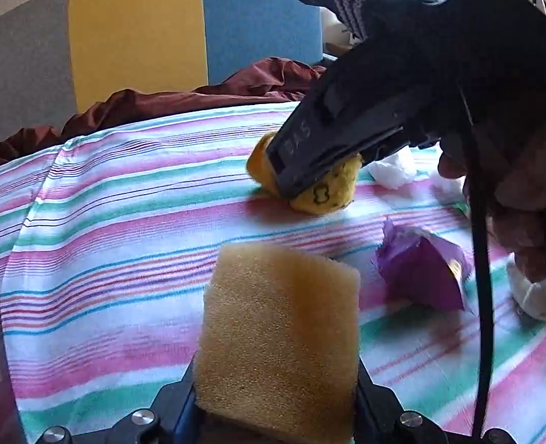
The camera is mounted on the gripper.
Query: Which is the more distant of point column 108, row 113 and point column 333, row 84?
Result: point column 108, row 113
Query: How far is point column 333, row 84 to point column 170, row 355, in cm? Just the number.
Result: 12.8
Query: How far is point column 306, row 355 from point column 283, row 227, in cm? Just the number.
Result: 11.7
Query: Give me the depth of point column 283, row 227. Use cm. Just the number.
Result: 20.0
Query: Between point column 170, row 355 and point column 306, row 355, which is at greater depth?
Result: point column 170, row 355
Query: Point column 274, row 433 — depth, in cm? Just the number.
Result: 8.1
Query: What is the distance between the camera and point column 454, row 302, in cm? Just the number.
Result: 14.0
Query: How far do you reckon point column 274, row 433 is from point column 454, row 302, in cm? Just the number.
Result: 11.6
